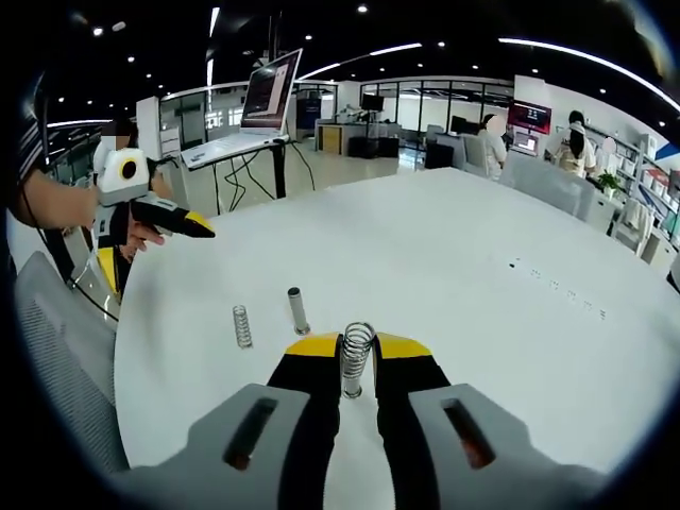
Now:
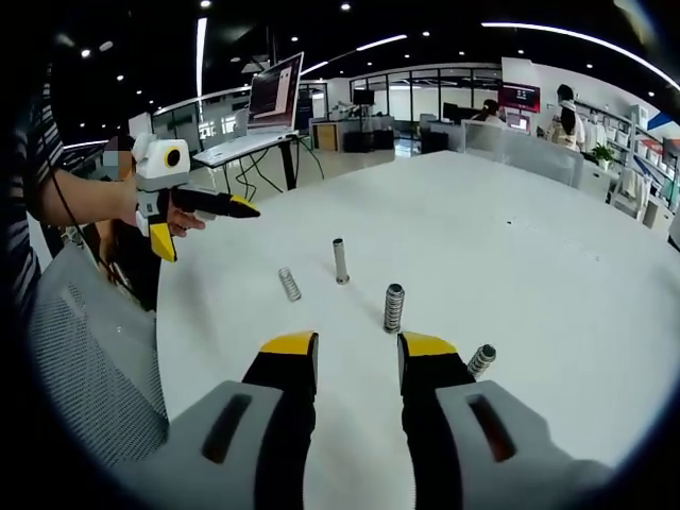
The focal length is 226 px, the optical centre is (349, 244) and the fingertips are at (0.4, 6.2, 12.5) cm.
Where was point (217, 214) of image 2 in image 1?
[173, 231]
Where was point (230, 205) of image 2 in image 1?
[184, 223]
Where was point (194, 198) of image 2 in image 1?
[152, 212]
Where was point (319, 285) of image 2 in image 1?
[275, 332]
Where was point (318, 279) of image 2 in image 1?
[275, 325]
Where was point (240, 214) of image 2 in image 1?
[195, 233]
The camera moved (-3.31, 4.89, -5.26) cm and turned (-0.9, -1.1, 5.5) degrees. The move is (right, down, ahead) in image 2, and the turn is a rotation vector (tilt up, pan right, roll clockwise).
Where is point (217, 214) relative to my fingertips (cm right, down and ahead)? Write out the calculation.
In image 1: (173, 231)
Lens distortion: too large to triangulate
Depth ≈ 26.5 cm
Right of the camera ≈ -17.9 cm
Down from the camera ≈ -4.1 cm
From the fingertips = (right, down, depth) - fingertips = (-17.9, -4.1, 26.5) - (0.4, 6.2, 12.5) = (-18.3, -10.3, 14.0) cm
Between the fingers? no
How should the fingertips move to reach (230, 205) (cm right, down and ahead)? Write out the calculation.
In image 1: (184, 223)
Lens distortion: too large to triangulate
Depth ≈ 26.5 cm
Right of the camera ≈ -15.8 cm
Down from the camera ≈ -5.2 cm
From the fingertips = (right, down, depth) - fingertips = (-15.8, -5.2, 26.5) - (0.4, 6.2, 12.5) = (-16.2, -11.4, 14.0) cm
Between the fingers? no
